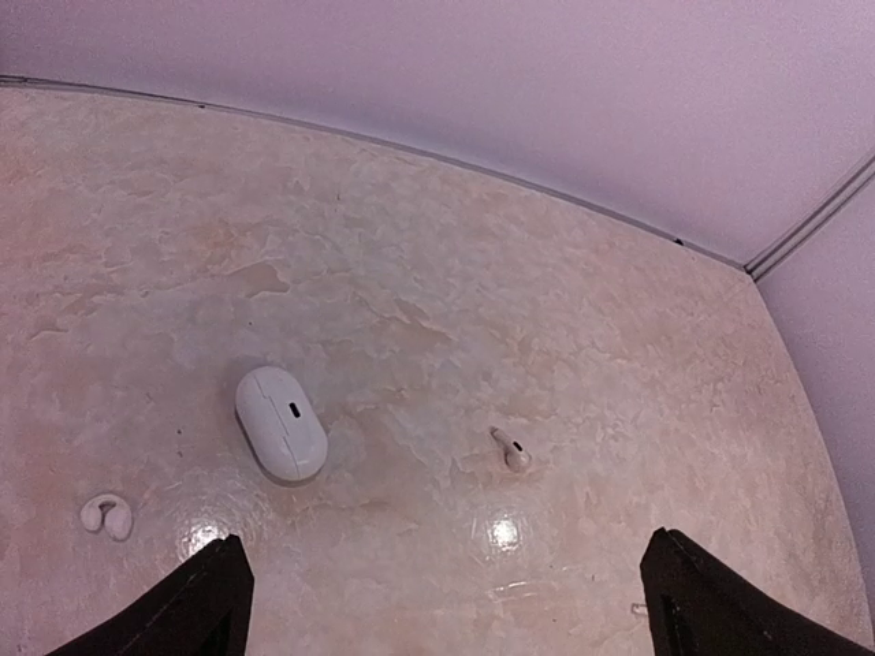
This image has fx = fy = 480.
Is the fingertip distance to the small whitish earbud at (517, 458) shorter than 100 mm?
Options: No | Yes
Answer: No
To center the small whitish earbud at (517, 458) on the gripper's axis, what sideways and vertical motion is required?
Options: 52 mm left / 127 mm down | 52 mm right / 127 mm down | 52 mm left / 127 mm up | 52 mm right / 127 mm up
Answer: 52 mm right / 127 mm down
